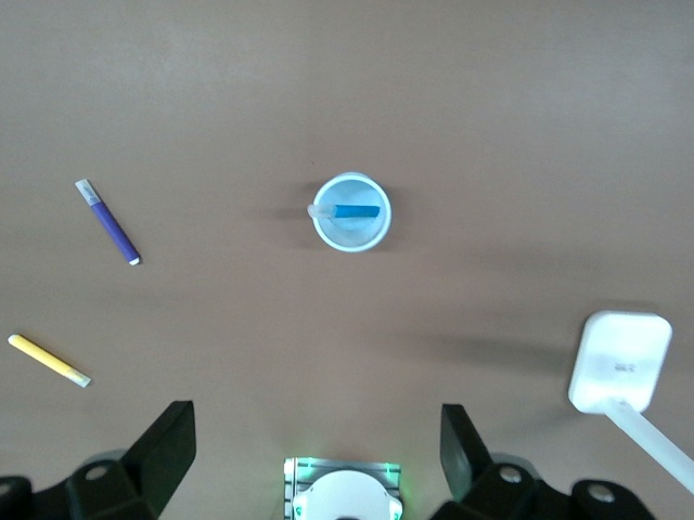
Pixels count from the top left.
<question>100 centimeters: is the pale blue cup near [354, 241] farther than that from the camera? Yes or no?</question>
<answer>No.</answer>
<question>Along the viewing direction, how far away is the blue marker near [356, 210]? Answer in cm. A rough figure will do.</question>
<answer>The z-distance from the camera to the blue marker near [356, 210] is 53 centimeters.</answer>
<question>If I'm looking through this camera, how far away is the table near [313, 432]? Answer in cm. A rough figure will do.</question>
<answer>The camera is separated from the table near [313, 432] by 69 centimeters.</answer>
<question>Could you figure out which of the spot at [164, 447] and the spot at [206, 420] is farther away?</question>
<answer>Of the spot at [164, 447] and the spot at [206, 420], the more distant from the viewpoint is the spot at [206, 420].</answer>
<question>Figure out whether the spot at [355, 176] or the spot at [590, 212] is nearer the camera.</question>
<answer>Out of the spot at [590, 212] and the spot at [355, 176], closest to the camera is the spot at [355, 176].</answer>
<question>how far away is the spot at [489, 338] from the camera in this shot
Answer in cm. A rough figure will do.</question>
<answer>From the viewpoint of this photo, the spot at [489, 338] is 63 centimeters away.</answer>
